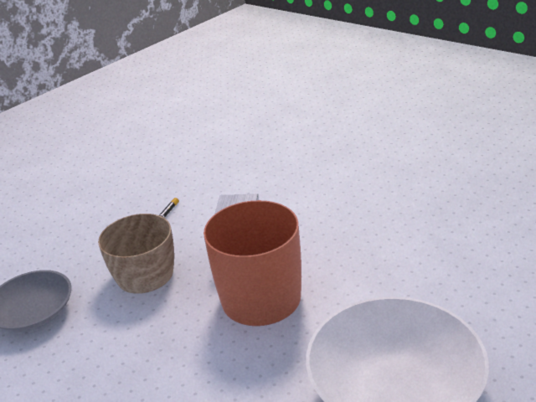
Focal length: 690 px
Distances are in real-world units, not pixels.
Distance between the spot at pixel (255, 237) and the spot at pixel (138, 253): 15 centimetres
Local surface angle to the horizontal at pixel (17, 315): 0 deg
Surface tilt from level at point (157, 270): 82 deg
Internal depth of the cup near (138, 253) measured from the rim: 5 centimetres
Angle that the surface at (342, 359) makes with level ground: 40 deg
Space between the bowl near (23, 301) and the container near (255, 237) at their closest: 16 centimetres
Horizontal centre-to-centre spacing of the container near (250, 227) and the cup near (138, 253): 14 centimetres
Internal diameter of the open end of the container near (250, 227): 9 centimetres
